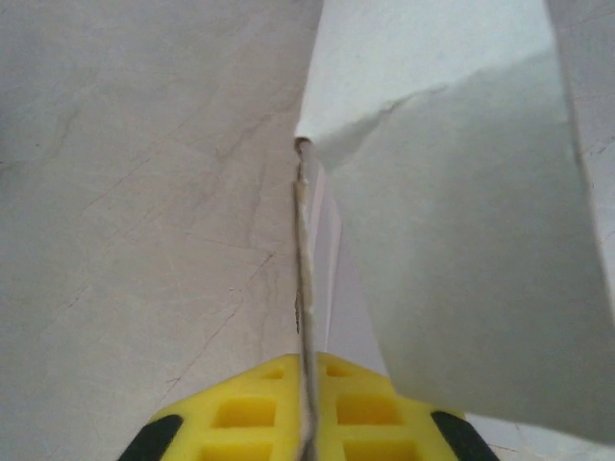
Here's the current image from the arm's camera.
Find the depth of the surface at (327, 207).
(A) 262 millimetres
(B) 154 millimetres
A
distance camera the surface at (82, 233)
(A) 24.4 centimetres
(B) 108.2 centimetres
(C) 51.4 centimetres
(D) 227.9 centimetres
A
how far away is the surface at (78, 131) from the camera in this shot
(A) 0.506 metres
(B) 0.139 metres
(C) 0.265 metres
C
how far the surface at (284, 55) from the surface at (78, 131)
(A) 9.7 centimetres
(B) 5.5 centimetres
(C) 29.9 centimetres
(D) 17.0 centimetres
D
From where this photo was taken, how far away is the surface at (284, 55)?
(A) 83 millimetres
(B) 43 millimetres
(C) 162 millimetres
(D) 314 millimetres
D
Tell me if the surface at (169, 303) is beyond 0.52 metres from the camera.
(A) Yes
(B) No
B
